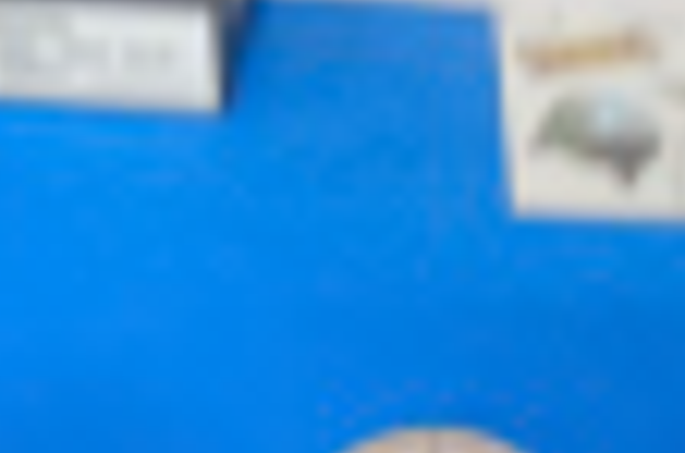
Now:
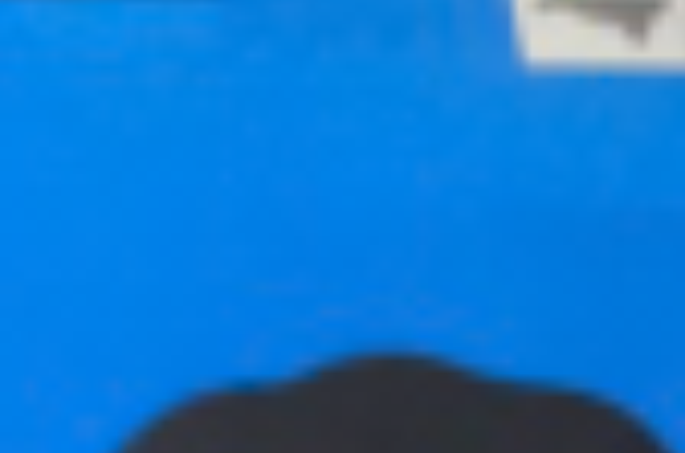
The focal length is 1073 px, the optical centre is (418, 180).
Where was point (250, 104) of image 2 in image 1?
[245, 230]
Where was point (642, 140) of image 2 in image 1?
[624, 286]
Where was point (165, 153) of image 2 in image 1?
[159, 273]
